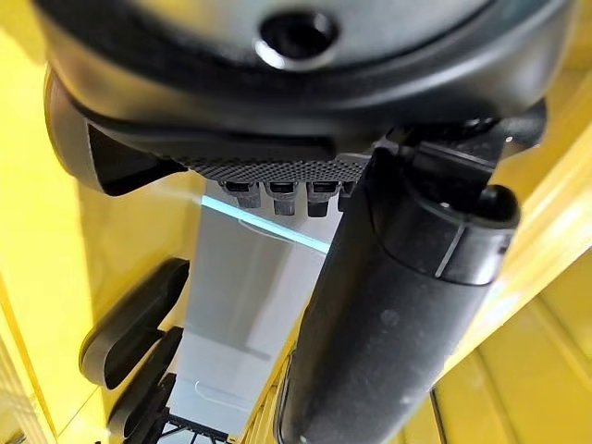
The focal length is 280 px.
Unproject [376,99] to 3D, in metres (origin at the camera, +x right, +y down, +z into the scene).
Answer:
(0.013, -0.025, 0.052)

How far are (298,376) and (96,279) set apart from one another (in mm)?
425

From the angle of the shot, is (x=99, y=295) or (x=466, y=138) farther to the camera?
(x=99, y=295)

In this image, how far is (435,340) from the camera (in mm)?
66

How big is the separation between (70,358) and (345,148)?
532 millimetres

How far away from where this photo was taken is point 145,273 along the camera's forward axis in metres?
0.53

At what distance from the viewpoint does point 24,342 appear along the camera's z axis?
1.029 feet

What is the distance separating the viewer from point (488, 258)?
2.22 inches

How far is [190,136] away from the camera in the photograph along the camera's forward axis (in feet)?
0.21

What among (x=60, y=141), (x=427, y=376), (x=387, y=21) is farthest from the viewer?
(x=60, y=141)

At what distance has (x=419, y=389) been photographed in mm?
75

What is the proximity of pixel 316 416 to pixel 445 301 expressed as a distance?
57 mm

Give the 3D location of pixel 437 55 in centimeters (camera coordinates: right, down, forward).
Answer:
(2.1, -3.0, 4.5)

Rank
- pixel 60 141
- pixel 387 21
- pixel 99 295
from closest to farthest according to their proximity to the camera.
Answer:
pixel 387 21
pixel 60 141
pixel 99 295

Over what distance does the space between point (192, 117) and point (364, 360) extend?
0.07 meters

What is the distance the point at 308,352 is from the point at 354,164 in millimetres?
59

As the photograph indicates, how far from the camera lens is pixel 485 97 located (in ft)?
0.17

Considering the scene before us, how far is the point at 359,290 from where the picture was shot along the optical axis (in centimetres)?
6.6

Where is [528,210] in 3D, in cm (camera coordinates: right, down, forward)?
(12.4, -1.4, 15.6)

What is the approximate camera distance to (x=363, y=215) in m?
0.06

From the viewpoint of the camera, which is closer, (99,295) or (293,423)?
(293,423)

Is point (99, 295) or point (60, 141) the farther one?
point (99, 295)

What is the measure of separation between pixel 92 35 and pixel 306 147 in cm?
4.6
